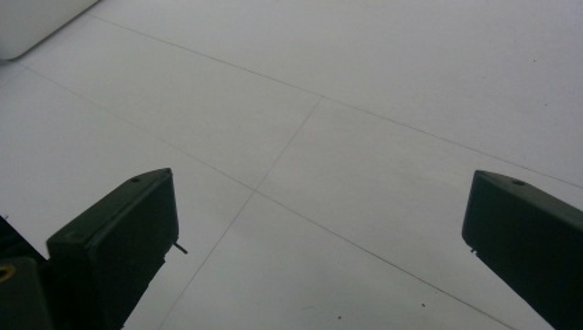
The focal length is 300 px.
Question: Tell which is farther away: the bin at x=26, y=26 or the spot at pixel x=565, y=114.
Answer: The bin at x=26, y=26 lies farther out.

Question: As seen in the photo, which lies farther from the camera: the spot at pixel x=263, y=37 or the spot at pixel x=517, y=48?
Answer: The spot at pixel x=263, y=37 sits farther back.

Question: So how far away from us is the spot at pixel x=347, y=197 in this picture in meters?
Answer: Its depth is about 0.191 m.

